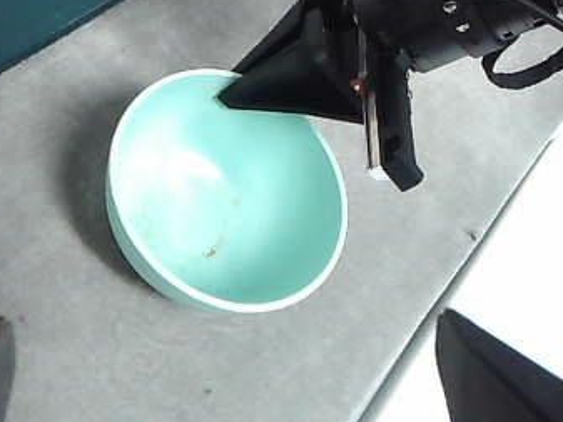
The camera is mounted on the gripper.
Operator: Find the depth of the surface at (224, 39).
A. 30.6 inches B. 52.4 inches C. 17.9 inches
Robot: C. 17.9 inches
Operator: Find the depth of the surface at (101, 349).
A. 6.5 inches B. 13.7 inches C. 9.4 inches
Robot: B. 13.7 inches
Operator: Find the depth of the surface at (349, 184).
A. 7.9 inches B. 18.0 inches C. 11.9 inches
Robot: B. 18.0 inches
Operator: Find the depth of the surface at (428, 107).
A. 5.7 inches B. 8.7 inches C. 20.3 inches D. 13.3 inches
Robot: C. 20.3 inches
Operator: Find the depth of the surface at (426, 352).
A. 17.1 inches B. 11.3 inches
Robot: A. 17.1 inches
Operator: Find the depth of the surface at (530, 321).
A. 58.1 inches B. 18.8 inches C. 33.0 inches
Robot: B. 18.8 inches
